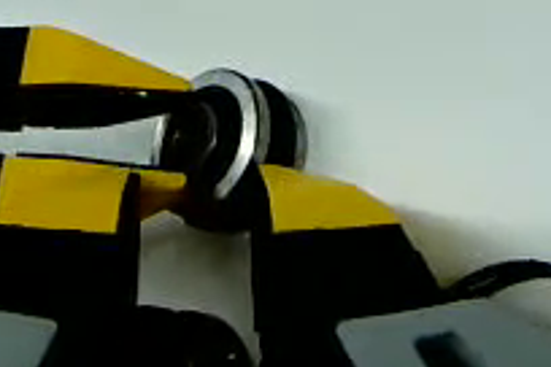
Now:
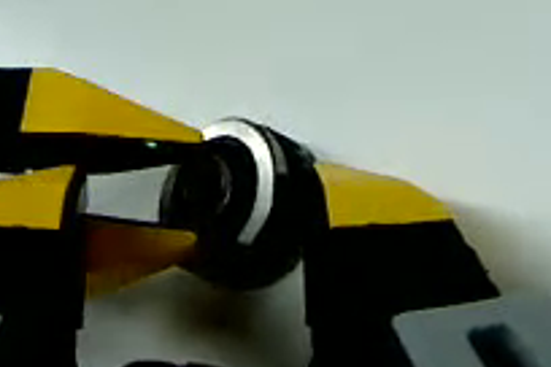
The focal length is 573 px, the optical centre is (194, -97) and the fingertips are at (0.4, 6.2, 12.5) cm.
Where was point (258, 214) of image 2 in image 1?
[238, 164]
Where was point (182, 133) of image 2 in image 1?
[172, 83]
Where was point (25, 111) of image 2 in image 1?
[24, 66]
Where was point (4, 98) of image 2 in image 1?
[4, 55]
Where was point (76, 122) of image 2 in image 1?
[73, 74]
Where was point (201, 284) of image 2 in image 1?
[191, 229]
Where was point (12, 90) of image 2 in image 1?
[11, 47]
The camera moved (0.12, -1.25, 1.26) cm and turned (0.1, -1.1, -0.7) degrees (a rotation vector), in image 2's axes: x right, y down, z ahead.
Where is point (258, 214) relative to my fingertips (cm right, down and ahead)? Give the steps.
Match in image 1: (238, 164)
Lens distortion: too large to triangulate
Estimated depth ≈ 11.2 cm
Right of the camera ≈ 1.4 cm
Down from the camera ≈ 6.9 cm
Offset = (right, down, depth) - fingertips = (1.4, 6.9, 11.2) - (0.4, 6.2, 12.5) = (1.0, 0.7, -1.3) cm
Between the fingers? yes
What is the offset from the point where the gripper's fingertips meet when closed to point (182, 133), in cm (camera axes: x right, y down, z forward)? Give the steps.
Match in image 1: (172, 83)
Lens distortion: too large to triangulate
Estimated depth ≈ 13.4 cm
Right of the camera ≈ -0.3 cm
Down from the camera ≈ 5.7 cm
Offset = (right, down, depth) - fingertips = (-0.3, 5.7, 13.4) - (0.4, 6.2, 12.5) = (-0.7, -0.5, 0.9) cm
Between the fingers? maybe
